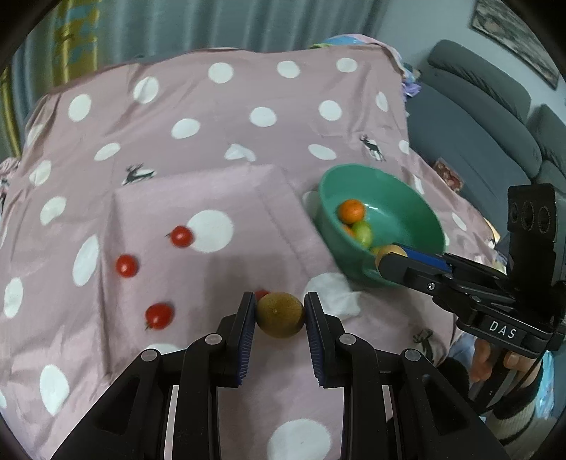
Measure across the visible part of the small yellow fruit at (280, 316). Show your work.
True size ≈ 2.4 cm
Endpoints: (280, 292), (280, 338)
Size in pixels = 338 − 292 = 46 px
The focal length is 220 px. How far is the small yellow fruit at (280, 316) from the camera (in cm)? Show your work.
Distance = focal length × true size / size in pixels = 220 × 2.4 / 46 = 11.5 cm
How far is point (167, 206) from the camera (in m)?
0.287
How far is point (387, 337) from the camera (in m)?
0.226
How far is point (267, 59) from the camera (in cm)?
46.9
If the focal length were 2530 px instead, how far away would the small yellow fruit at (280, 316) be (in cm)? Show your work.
Distance = focal length × true size / size in pixels = 2530 × 2.4 / 46 = 132.0 cm
